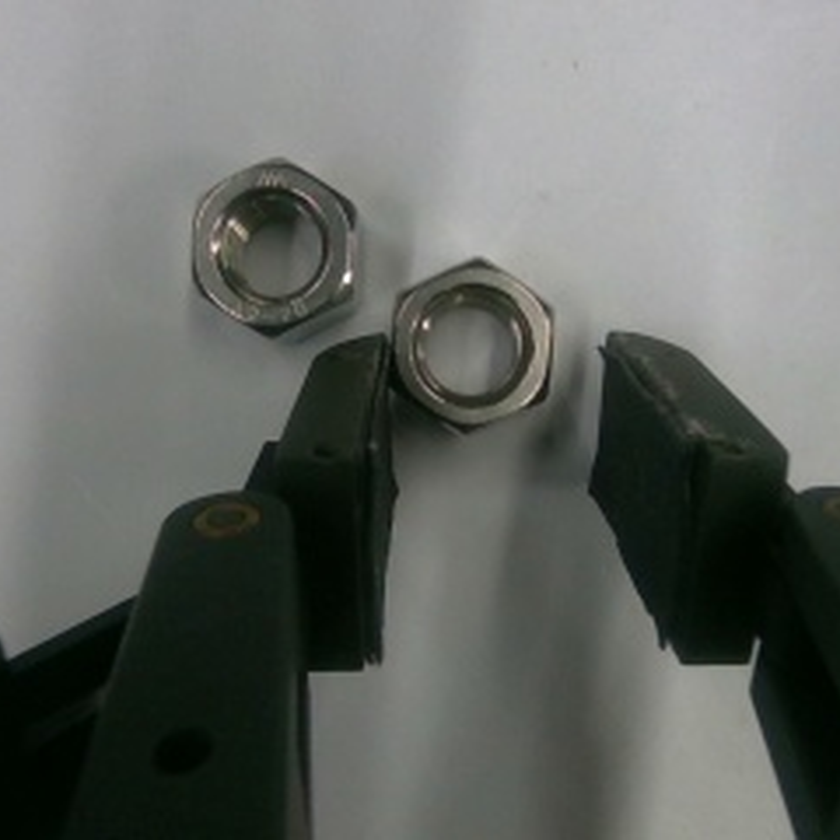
* **depth reading for the nut at column 271, row 194:** 9.8 cm
* **the nut at column 271, row 194 aperture needed:** 2.0 cm
